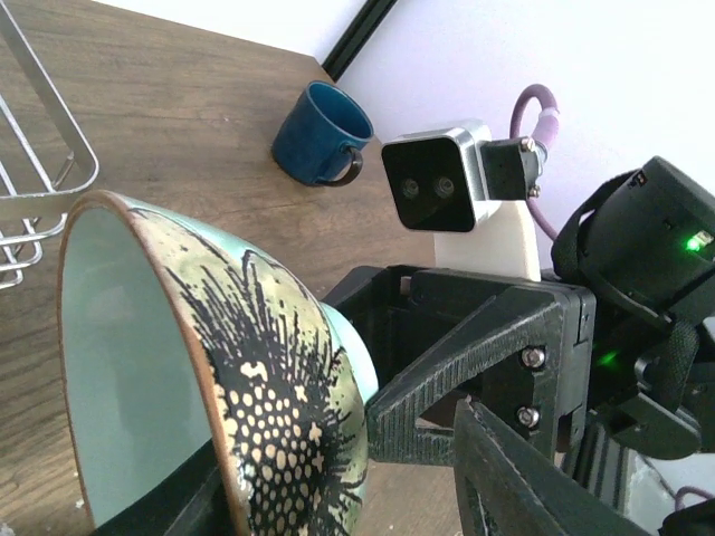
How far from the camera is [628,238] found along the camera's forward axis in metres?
0.18

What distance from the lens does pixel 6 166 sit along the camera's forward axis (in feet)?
0.96

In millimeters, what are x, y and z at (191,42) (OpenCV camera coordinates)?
(-210, -282, 534)

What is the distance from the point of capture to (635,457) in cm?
63.6

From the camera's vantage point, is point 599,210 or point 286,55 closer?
point 599,210

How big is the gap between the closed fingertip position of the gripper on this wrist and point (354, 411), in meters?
0.005

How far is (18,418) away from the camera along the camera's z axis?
22.0 centimetres

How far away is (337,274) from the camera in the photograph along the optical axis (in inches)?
17.80

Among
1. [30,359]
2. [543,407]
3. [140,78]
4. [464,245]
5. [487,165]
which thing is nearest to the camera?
[543,407]

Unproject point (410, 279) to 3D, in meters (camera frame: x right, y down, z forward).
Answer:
(0.023, 0.004, 0.208)

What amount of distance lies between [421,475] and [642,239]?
27.0cm

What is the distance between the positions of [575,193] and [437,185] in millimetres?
537

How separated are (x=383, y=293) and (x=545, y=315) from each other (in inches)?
3.30

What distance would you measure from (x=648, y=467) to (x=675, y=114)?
500mm

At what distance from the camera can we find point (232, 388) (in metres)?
0.07

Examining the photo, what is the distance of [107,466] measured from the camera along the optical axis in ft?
0.39

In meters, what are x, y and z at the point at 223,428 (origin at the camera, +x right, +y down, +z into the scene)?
(-0.019, 0.022, 0.061)

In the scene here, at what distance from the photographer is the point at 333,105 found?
0.51 m

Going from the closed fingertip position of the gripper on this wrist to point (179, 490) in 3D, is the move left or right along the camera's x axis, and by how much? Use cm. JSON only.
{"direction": "left", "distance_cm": 2.5}

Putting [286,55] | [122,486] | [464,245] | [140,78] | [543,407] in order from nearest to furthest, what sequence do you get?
1. [122,486]
2. [543,407]
3. [464,245]
4. [140,78]
5. [286,55]

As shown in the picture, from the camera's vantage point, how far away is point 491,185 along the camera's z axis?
0.566 ft

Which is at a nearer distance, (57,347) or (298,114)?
(57,347)

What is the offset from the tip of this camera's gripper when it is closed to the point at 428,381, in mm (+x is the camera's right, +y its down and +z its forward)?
(18, -5, 25)

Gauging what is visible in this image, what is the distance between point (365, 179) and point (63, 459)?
47.8 cm

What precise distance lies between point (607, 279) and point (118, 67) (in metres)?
0.46

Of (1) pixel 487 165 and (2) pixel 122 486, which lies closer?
(2) pixel 122 486

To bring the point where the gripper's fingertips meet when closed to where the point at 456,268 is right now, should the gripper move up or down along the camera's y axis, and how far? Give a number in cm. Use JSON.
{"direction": "up", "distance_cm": 3.6}
